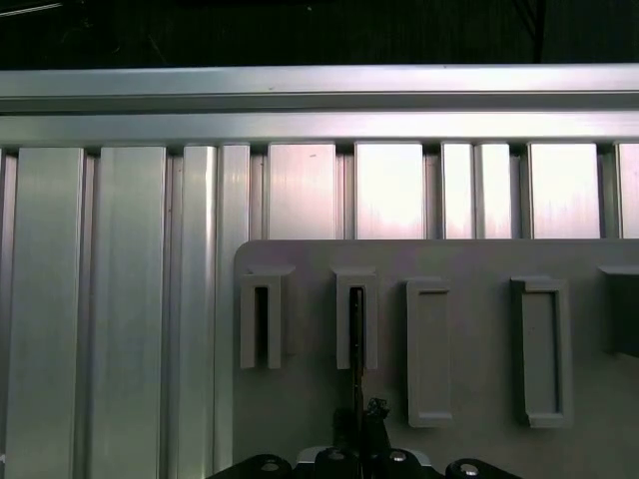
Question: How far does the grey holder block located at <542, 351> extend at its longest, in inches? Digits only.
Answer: 2.4

